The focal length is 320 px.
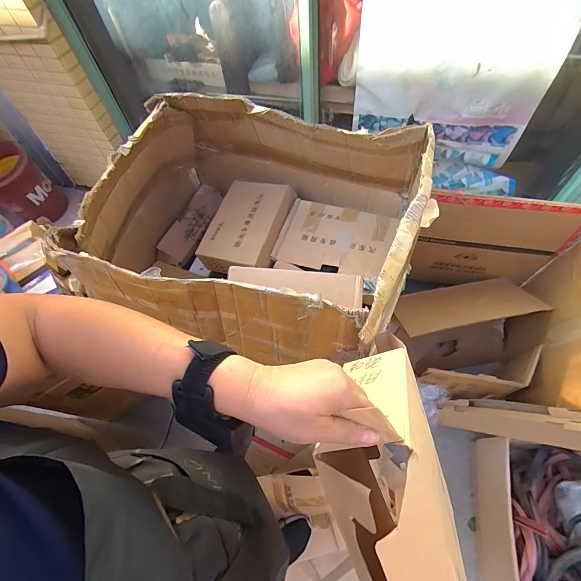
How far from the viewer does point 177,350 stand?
267 millimetres

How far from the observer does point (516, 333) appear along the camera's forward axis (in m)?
1.18

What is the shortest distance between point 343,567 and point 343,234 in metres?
0.97

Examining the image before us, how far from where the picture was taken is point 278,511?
3.291ft

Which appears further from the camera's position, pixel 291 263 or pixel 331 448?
pixel 291 263

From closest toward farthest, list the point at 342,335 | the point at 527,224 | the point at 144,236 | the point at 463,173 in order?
the point at 342,335 → the point at 527,224 → the point at 144,236 → the point at 463,173

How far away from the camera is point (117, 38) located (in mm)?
1210

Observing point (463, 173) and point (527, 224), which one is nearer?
point (527, 224)

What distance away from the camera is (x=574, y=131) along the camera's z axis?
1.15m

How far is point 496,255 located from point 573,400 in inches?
17.37

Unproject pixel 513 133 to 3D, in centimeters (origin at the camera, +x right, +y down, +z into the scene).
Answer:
(74.3, -52.3, 107.6)

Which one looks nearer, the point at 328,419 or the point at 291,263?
the point at 328,419

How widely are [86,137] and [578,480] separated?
2.30 meters

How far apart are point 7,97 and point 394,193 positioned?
5.702 feet

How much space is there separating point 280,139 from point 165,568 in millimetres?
868

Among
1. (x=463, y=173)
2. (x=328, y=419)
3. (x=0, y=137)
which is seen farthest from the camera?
(x=0, y=137)

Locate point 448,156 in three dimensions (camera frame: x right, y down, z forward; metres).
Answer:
(0.579, -0.490, 1.182)

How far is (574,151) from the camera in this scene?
1.18 metres

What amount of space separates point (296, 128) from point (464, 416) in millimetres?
950

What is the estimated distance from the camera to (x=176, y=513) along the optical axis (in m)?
0.31

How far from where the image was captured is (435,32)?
3.011 feet

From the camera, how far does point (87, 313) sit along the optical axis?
10.69 inches

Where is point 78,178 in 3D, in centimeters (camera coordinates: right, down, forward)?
(-120.3, -63.4, 183.0)
